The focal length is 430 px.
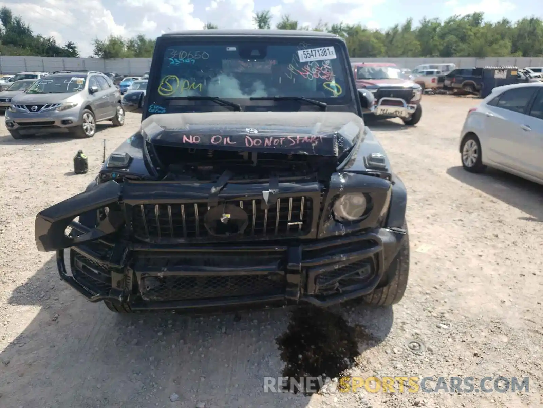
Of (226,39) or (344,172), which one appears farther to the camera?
(226,39)

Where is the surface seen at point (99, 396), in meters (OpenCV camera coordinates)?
(-0.95, 1.07, 2.37)

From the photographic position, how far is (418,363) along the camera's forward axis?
104 inches

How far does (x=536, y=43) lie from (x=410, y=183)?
61957 millimetres

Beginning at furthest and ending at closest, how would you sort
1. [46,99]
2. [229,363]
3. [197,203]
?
[46,99], [229,363], [197,203]

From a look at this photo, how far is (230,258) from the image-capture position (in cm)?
231

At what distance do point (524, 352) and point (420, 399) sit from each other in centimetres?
88

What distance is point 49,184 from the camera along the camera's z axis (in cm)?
640

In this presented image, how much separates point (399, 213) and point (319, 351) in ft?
3.33

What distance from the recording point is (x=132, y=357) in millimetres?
2695

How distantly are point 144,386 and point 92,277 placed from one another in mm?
688

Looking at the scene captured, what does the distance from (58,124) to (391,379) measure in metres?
9.87

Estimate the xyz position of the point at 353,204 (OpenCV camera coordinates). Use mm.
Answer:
(453, 5, 2371)

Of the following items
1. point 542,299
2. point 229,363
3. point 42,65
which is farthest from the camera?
point 42,65

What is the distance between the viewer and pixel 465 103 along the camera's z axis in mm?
20812

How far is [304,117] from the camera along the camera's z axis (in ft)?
9.62

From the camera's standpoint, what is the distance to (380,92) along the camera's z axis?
11500 mm

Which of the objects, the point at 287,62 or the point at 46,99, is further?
the point at 46,99

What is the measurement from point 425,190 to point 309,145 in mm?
4254

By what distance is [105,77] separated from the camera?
12.6m

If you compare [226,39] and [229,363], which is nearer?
[229,363]

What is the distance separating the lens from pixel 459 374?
2.55 meters

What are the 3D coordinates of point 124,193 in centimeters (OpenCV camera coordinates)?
(-77, -5, 223)
